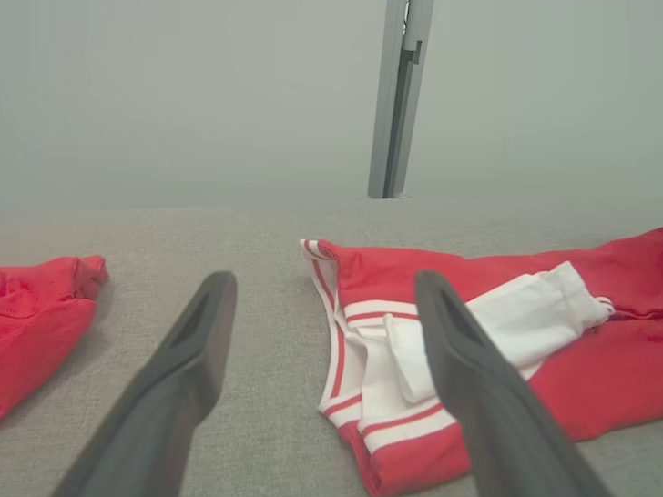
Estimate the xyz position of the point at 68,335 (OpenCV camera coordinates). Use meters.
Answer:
(-0.134, 0.045, 0.226)

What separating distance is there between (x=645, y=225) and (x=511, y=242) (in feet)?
0.55

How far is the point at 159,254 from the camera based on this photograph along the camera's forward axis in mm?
349

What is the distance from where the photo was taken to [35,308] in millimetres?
230

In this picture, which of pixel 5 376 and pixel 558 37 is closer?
pixel 5 376

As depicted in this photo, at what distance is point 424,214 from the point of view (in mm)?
442

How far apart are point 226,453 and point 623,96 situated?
34.58 inches

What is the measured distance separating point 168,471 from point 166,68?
69.3 centimetres

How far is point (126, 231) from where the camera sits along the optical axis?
38.9 cm

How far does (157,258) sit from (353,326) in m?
0.18

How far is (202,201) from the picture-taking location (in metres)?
0.76

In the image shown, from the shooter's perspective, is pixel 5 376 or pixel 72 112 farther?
pixel 72 112

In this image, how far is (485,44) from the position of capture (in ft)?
2.31

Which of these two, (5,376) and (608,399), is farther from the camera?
(608,399)

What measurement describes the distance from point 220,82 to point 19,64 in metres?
0.28

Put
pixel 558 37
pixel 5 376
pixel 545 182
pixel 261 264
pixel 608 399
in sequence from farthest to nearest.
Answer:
pixel 545 182
pixel 558 37
pixel 261 264
pixel 608 399
pixel 5 376

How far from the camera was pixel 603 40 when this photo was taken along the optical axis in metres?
0.72

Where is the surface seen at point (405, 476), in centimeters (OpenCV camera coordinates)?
(3.0, 9.4, 18.3)

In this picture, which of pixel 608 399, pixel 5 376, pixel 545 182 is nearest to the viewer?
pixel 5 376

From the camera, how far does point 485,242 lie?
15.18 inches

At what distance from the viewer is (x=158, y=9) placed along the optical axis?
61.5 centimetres

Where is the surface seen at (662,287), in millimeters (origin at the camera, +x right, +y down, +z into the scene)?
(225, 26, 299)

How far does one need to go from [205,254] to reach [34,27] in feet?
1.65
